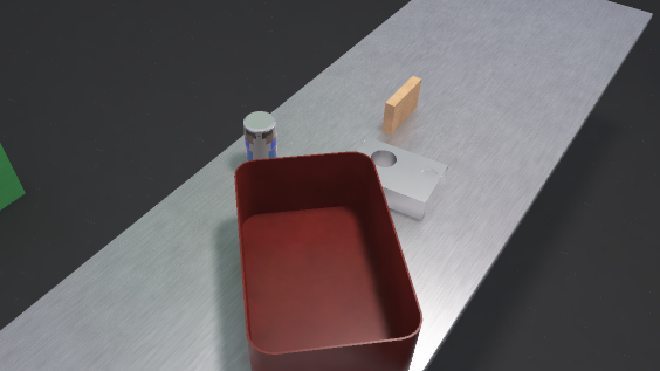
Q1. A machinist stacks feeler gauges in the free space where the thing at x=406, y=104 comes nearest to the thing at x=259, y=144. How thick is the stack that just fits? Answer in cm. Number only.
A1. 26.1

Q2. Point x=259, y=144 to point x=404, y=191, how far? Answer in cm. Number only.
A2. 30.6

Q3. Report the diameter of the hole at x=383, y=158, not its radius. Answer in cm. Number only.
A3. 5.4

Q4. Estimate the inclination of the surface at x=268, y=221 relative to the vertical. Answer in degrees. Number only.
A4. 90

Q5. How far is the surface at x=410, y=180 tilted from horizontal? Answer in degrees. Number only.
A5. 0

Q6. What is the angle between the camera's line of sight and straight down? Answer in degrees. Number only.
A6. 46

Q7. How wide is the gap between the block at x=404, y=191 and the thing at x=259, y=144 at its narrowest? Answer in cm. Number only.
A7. 14.7

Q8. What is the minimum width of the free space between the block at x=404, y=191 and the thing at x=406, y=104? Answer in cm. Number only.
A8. 8.8

